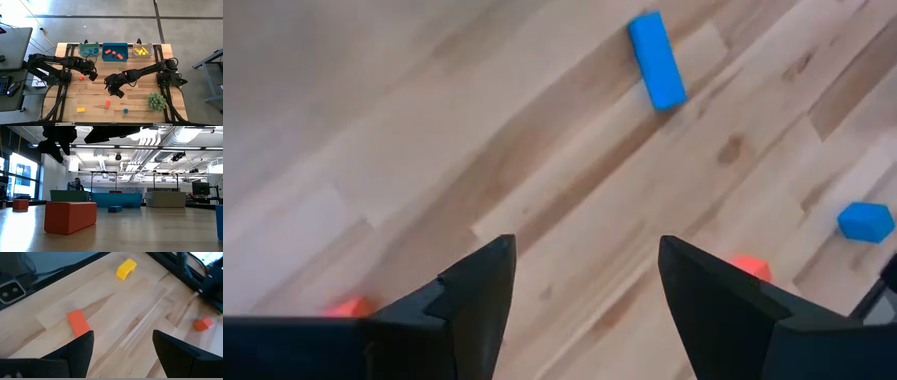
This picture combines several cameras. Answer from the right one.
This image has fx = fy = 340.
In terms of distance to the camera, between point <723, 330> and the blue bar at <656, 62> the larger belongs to the blue bar at <656, 62>.
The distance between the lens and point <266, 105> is 0.215 m.
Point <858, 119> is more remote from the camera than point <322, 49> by 0.146 m.
